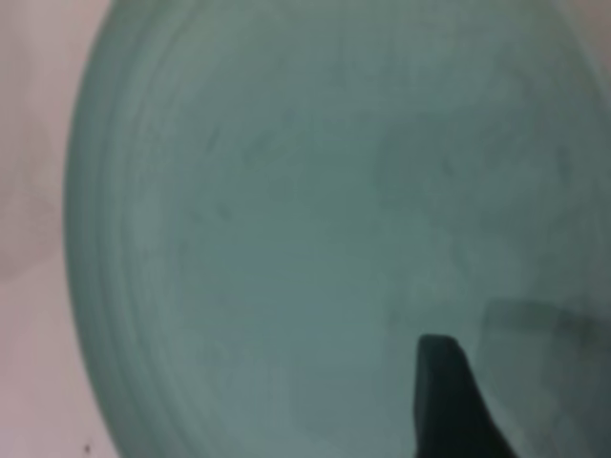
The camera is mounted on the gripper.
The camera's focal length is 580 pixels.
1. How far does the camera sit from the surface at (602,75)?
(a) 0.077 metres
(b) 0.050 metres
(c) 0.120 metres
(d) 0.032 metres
c
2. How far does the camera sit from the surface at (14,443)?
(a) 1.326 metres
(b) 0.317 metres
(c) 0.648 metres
b
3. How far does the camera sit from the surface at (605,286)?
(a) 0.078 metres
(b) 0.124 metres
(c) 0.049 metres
b
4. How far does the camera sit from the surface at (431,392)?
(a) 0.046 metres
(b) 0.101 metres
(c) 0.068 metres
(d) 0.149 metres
b
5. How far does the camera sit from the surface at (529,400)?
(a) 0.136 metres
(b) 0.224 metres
a
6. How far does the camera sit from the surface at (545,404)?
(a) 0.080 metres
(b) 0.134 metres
b
